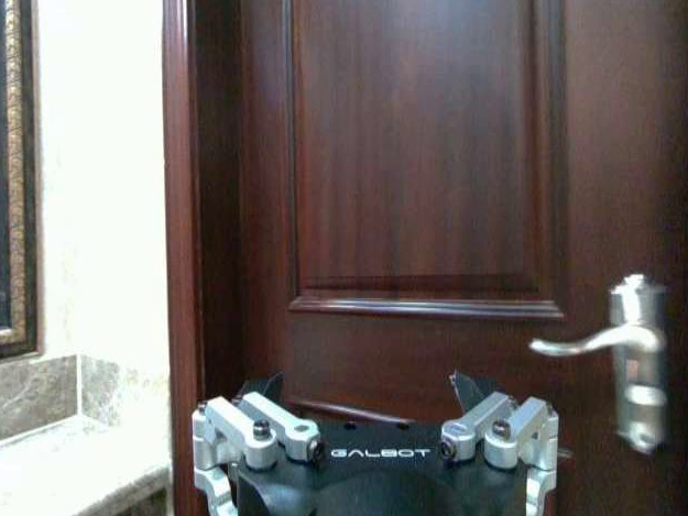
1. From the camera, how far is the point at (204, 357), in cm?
64.1
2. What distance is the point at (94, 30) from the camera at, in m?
0.868
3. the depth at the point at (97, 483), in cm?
59.7
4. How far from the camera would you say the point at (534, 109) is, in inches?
17.9
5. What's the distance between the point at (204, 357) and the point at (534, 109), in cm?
59.6
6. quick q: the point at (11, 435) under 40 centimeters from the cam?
No
